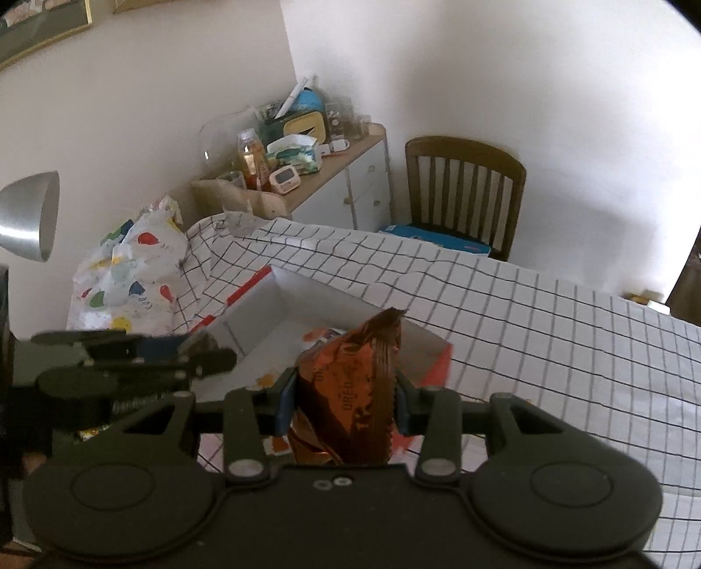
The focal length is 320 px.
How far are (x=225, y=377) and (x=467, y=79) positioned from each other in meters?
1.038

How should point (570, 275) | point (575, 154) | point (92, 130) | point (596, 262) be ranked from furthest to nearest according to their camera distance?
point (570, 275) → point (596, 262) → point (575, 154) → point (92, 130)

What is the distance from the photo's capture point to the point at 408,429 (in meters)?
0.094

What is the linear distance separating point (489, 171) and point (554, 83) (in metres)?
0.385

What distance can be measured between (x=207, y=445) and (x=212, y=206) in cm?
65.1

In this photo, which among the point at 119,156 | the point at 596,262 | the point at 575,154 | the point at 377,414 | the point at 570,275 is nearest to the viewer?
the point at 377,414

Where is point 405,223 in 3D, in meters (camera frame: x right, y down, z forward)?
(0.249, -0.306, 1.291)

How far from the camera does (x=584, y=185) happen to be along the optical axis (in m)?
0.815

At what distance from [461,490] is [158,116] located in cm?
95.2

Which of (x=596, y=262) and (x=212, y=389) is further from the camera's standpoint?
(x=596, y=262)

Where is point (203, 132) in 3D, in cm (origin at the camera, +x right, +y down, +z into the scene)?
(-36.7, -43.1, 71.3)

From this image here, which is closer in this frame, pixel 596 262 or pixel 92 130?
pixel 92 130

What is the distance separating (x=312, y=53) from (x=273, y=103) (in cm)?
25.2

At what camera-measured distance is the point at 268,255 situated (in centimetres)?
64.0

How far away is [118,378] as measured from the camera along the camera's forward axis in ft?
0.443

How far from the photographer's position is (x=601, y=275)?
38.18 inches

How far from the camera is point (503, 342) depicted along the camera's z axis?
1.355ft

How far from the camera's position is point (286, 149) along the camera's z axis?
82.5 cm

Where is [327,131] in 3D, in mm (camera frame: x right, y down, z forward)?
(-58, -570, 1016)

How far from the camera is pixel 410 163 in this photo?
1075 mm

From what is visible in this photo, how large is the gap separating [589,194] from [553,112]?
0.992ft

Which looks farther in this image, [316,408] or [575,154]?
[575,154]

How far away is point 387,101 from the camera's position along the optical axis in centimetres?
98.4
